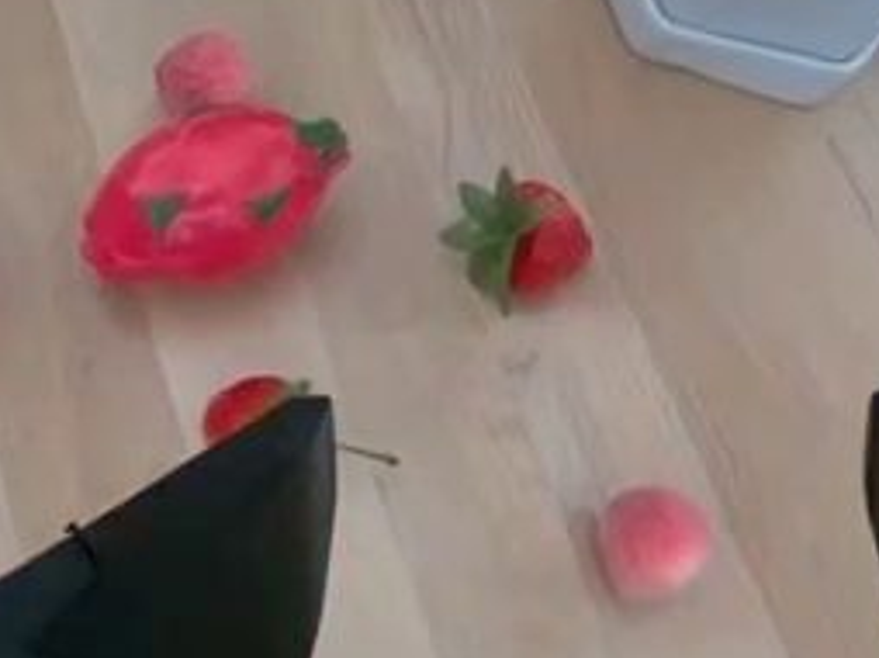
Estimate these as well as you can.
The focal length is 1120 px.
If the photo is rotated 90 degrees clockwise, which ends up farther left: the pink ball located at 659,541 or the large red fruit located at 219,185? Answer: the pink ball
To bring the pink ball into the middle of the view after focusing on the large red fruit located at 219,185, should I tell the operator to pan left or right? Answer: right
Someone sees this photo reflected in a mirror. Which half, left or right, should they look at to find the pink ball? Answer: left
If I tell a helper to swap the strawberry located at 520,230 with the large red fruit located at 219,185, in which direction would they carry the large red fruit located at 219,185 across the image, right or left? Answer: right
